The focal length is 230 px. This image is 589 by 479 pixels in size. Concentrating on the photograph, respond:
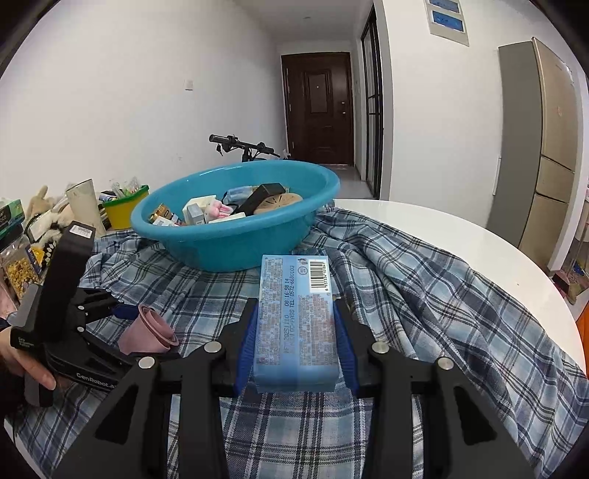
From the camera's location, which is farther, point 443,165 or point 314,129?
point 314,129

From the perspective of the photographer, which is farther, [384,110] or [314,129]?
[314,129]

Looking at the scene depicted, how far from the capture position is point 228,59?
55.01 inches

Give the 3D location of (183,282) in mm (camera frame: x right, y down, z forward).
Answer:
(-152, 50, 285)

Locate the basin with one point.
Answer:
(236, 235)

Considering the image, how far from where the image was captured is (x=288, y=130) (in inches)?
147.03

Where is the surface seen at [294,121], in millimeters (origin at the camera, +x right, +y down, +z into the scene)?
(26, -2237, 3616)

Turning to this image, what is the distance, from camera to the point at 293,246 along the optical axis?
0.33m

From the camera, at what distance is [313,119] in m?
3.55

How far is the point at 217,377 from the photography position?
0.07 meters

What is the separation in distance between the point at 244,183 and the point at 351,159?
3825mm

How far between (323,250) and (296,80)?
4093 millimetres

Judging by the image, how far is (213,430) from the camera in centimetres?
4.3

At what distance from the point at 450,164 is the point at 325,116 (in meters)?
2.86

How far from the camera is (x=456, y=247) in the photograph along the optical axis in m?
0.33

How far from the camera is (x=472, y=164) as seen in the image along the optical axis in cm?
118.4

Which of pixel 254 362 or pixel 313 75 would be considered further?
pixel 313 75

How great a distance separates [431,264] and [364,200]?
0.960 feet
